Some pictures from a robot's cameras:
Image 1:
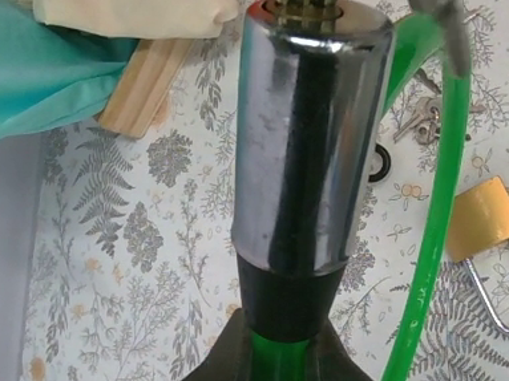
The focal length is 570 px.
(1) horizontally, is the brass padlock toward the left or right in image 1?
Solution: right
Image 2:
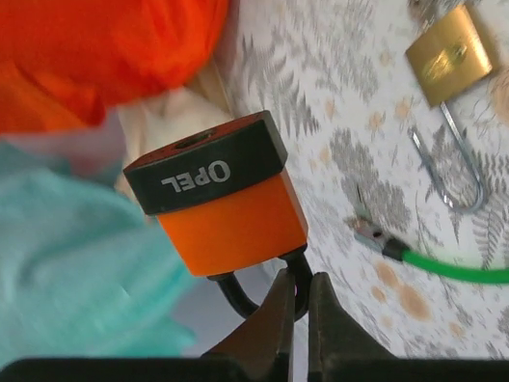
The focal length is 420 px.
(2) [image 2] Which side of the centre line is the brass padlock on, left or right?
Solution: right
